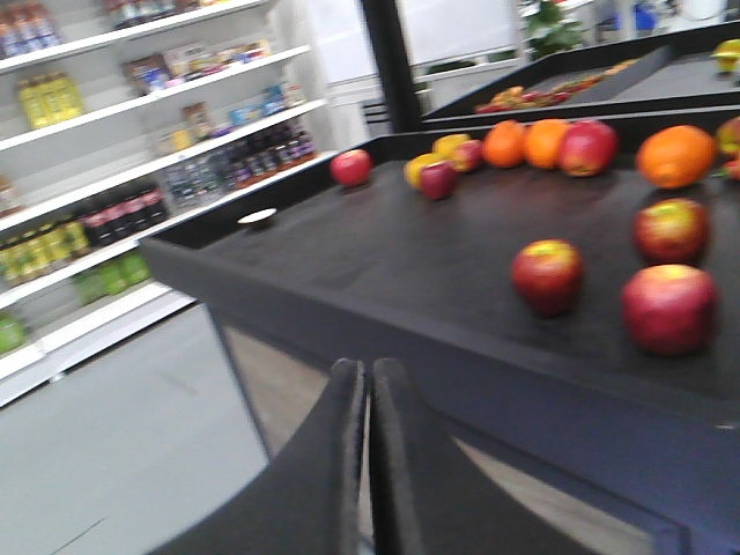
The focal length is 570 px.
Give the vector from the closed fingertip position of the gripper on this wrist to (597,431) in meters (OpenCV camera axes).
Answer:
(0.169, 0.094, 0.302)

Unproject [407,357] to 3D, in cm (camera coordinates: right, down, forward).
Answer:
(4.2, 9.7, 58.2)

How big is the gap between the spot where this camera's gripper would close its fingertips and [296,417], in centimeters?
107.5

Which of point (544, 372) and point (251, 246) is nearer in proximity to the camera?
point (544, 372)

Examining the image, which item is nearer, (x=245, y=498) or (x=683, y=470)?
(x=245, y=498)

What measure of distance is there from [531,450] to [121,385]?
221.0 centimetres

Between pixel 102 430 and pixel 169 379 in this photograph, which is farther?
pixel 169 379

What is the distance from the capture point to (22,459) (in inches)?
80.79

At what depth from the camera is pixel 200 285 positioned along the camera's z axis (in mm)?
1017

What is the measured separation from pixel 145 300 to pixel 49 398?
0.591m

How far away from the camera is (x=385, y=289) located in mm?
828

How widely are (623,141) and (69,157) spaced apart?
8.840 ft

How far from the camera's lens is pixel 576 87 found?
1596 mm

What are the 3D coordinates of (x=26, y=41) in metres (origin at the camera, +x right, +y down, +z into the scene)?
(-1.491, -0.975, 2.530)

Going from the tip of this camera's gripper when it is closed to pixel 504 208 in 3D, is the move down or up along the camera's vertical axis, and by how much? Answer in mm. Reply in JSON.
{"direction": "up", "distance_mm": 124}

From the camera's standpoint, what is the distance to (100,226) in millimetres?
2800

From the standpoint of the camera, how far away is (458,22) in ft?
6.824

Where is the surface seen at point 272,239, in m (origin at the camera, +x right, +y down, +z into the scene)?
(-0.199, -0.047, 1.213)

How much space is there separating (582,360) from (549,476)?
129 millimetres

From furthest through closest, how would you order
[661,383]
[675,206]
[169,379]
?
1. [169,379]
2. [675,206]
3. [661,383]

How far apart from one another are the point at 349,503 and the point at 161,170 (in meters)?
3.268

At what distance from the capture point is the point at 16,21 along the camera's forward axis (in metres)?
2.512

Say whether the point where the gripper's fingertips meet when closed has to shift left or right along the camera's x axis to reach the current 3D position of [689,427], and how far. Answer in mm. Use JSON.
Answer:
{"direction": "right", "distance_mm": 202}

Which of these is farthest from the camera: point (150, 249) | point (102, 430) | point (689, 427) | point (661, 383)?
point (102, 430)

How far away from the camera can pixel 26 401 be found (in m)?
2.477

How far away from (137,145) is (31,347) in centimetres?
114.8

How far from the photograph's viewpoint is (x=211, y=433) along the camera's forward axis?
6.096ft
